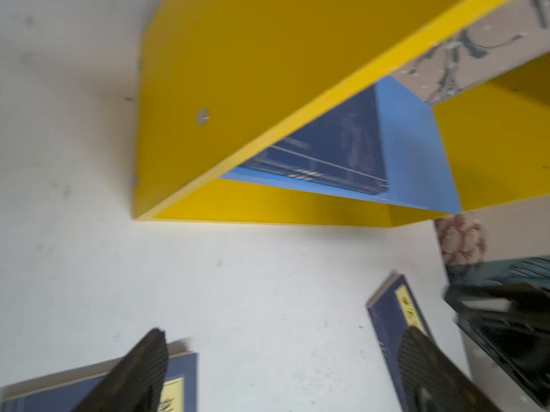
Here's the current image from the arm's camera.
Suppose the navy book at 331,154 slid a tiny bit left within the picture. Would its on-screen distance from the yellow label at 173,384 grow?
no
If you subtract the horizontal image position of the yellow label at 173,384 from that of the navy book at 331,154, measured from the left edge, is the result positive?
yes
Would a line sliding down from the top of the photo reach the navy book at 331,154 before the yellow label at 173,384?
yes
